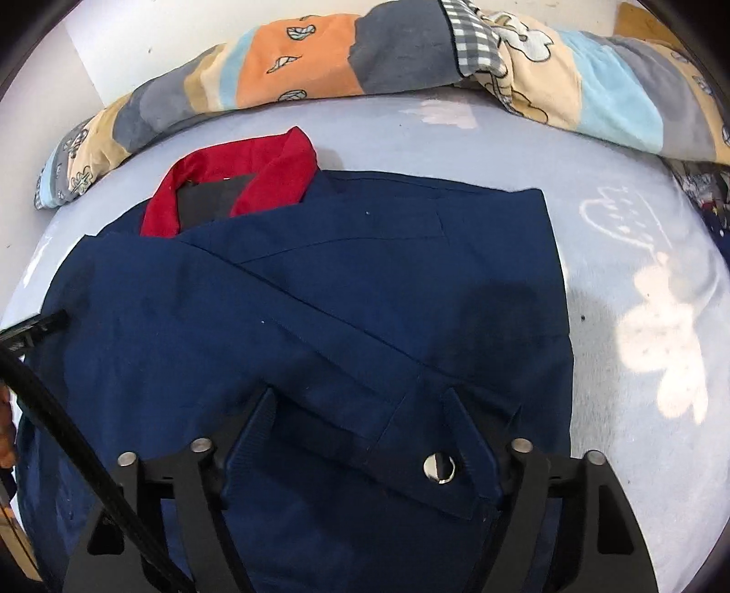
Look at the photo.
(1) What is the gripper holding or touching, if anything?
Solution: Its fingertips appear to be touching the dark blue garment.
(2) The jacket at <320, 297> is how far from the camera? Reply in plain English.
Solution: 13.5 cm, roughly.
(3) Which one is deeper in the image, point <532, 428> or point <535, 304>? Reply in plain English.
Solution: The farther one is point <535, 304>.
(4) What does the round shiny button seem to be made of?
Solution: Shiny metal
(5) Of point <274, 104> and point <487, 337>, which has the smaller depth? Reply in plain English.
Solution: Point <487, 337> is closest.
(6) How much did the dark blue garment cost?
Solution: I can't tell its price from the photo.
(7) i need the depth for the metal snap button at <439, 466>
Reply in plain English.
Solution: That's 10.0 cm.
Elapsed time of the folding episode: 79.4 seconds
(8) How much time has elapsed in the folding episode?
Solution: The elapsed time is 79.4 seconds.
